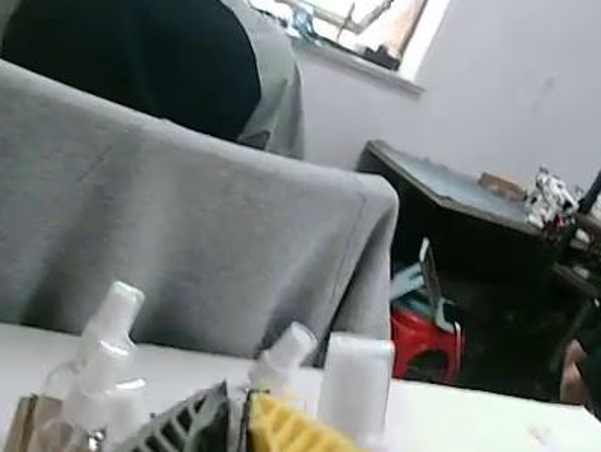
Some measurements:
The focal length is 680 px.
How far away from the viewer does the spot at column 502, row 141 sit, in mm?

2794 mm

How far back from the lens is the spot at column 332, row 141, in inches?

104.3 in

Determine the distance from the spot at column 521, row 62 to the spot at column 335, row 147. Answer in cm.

79.1 cm

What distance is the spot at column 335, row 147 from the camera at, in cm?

265.9 cm

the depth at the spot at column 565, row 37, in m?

2.707 m

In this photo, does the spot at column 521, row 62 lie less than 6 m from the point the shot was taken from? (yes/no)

Yes

